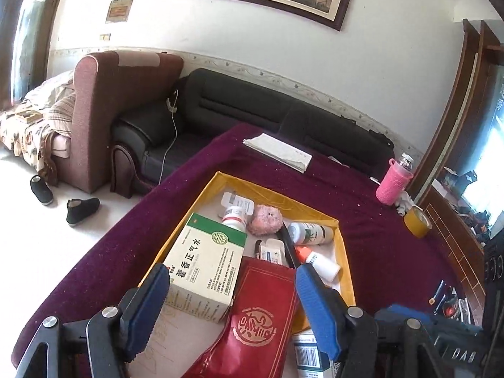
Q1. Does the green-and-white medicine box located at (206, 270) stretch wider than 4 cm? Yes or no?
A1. Yes.

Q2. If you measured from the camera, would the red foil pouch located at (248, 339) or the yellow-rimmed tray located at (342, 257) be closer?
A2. The red foil pouch, I think.

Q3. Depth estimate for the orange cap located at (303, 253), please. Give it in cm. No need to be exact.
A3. I'd say 29 cm.

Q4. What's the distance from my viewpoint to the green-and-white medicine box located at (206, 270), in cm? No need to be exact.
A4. I'd estimate 20 cm.

